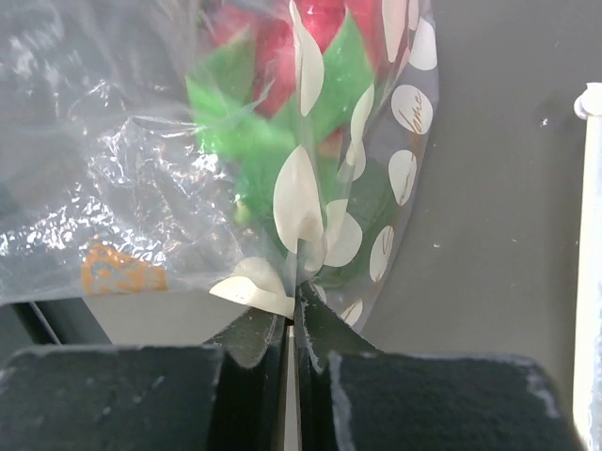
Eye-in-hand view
What distance is point (469, 181) from the camera at?
A: 231 mm
B: 399 mm
A
What distance is point (377, 200) from the camera at?
A: 1173 mm
B: 635 mm
C: 344 mm
D: 186 mm
D
What distance is point (483, 116) from the camera at?
A: 141 mm
B: 401 mm
C: 238 mm
C
What distance is point (561, 263) from the camera at?
A: 348 mm
B: 130 mm
C: 570 mm
D: 212 mm
D
What distance is point (383, 379) from the camera at?
A: 20 mm
B: 13 mm
C: 32 mm
C
What distance is point (481, 169) from the camera at?
A: 231 mm
B: 769 mm
C: 422 mm
D: 1402 mm
A
How far from the camera would you say point (590, 192) is?
A: 46 mm
B: 191 mm
C: 389 mm
D: 94 mm
B
What's the as-the-crow-flies distance from point (483, 116) to point (377, 200)?
A: 112 mm
B: 28 mm
C: 14 mm
D: 56 mm
A
